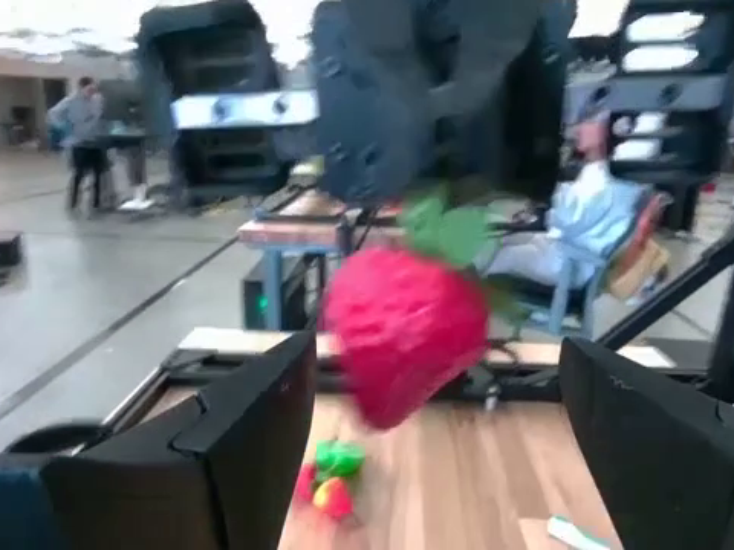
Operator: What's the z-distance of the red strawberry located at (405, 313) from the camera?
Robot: 8.7cm
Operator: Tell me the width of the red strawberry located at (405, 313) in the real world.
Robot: 2.8cm
